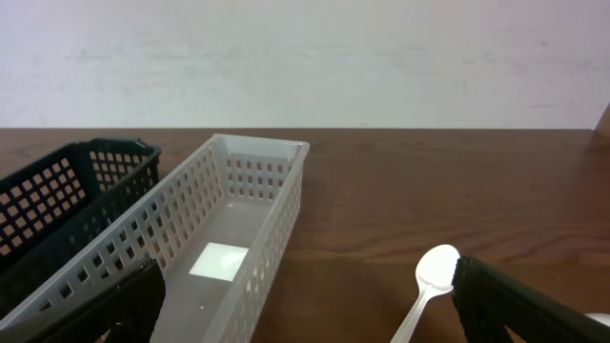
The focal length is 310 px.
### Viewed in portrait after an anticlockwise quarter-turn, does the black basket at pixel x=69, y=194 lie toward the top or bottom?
bottom

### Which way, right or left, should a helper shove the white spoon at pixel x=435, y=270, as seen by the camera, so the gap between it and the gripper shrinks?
left

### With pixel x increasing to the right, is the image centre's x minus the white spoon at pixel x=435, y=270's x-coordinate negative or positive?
negative

